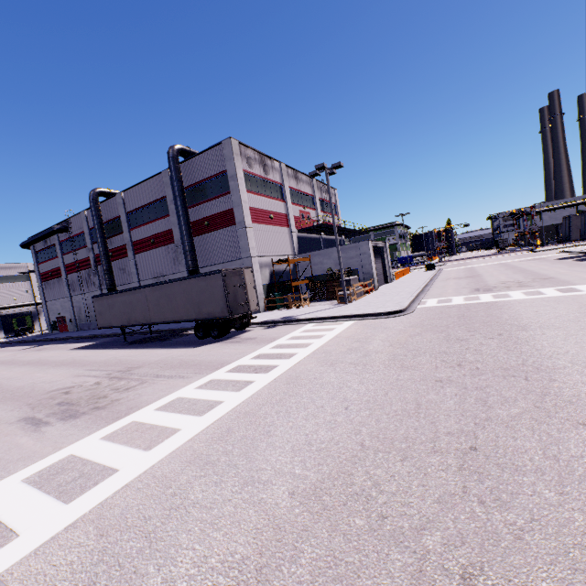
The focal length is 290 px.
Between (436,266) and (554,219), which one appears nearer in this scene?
(436,266)

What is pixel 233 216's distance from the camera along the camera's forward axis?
2559 centimetres

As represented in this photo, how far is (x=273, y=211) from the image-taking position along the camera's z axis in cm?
2931

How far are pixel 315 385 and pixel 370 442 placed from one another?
3.01 m

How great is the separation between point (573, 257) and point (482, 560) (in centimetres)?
4081

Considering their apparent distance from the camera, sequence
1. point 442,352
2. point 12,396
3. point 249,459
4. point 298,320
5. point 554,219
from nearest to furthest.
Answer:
1. point 249,459
2. point 442,352
3. point 12,396
4. point 298,320
5. point 554,219

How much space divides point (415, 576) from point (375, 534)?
1.80ft

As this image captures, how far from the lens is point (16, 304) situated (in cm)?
6088

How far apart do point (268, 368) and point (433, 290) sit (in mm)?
18136

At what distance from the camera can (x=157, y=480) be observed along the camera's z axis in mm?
4879

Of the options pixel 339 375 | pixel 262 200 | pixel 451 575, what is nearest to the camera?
pixel 451 575

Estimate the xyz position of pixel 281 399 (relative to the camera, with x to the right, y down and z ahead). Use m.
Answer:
(-0.28, 2.65, 7.29)

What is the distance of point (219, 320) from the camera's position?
701 inches

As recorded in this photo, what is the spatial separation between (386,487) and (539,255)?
52.6 metres

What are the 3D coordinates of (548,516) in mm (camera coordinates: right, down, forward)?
(2743, 2400, 3141)

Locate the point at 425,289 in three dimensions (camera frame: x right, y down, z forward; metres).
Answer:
(10.92, -0.26, 24.19)

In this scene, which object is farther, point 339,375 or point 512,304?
point 512,304

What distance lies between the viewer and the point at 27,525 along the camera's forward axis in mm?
4324

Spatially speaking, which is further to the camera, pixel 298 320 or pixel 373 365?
pixel 298 320

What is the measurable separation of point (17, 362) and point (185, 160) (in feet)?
68.9

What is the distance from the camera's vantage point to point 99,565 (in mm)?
3451

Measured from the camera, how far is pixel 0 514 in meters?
4.68

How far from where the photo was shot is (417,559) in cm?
292
